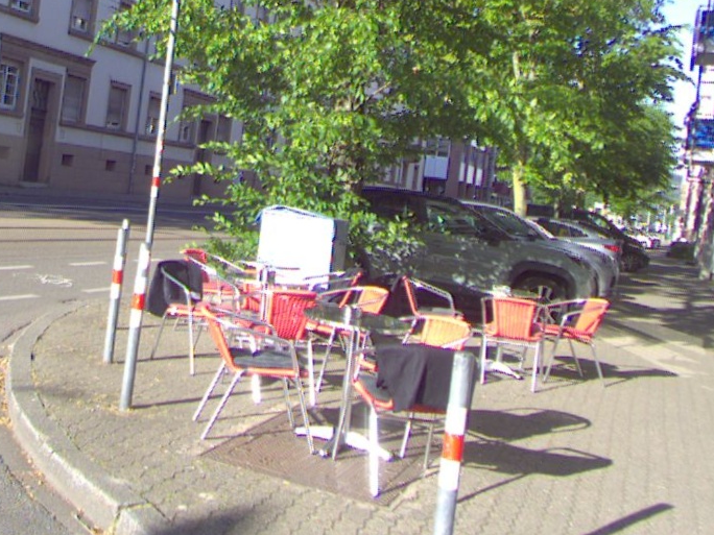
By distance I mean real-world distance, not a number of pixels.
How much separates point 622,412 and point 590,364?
8.41 ft

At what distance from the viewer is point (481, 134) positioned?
10538 mm

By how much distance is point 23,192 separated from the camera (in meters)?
31.9

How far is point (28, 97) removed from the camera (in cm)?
3332

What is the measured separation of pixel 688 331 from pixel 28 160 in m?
24.3

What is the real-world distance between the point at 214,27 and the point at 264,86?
34.9 inches

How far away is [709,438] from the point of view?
26.8ft

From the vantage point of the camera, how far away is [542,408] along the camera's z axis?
8.30 meters

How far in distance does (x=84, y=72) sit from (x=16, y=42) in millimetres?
4718

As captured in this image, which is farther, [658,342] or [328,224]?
[658,342]

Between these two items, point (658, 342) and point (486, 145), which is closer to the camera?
point (486, 145)

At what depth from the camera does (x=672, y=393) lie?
9.94m

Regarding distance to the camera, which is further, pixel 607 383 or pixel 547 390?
pixel 607 383

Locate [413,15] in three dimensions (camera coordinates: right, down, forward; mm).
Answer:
(589, -2584, 11162)

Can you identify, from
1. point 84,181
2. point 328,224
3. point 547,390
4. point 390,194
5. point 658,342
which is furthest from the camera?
point 84,181

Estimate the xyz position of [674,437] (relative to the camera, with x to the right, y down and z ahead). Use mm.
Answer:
(2121, 1104, 7992)

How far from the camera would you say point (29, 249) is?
15106mm

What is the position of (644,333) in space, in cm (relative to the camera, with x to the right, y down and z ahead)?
(382, 82, 1566)

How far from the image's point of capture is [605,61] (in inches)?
1597

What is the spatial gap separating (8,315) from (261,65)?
12.2ft

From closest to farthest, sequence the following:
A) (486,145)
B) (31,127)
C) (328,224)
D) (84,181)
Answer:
1. (328,224)
2. (486,145)
3. (31,127)
4. (84,181)

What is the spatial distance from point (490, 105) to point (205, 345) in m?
3.43

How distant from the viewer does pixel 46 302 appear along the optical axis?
10.7 metres
